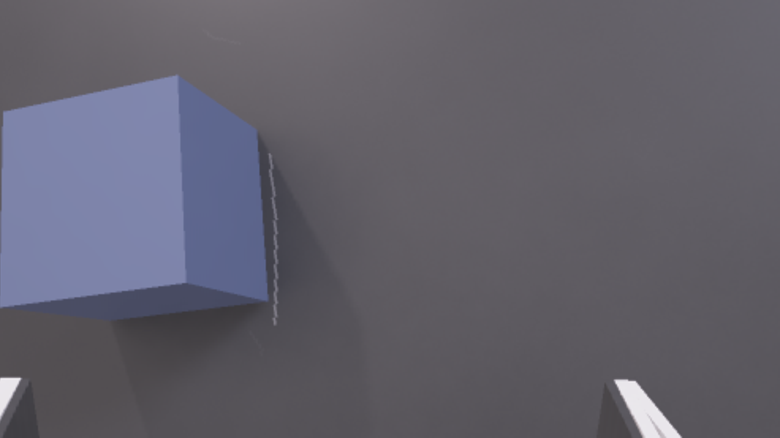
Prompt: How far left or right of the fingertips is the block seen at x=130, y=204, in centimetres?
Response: 4.0 centimetres to the left

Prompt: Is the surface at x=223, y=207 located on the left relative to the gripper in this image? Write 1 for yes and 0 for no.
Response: 1

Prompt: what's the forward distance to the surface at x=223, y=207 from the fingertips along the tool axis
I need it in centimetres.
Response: 9.5 centimetres

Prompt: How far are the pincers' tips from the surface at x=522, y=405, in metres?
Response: 0.099 metres

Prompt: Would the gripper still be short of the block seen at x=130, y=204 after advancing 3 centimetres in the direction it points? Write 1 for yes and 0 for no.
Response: 1

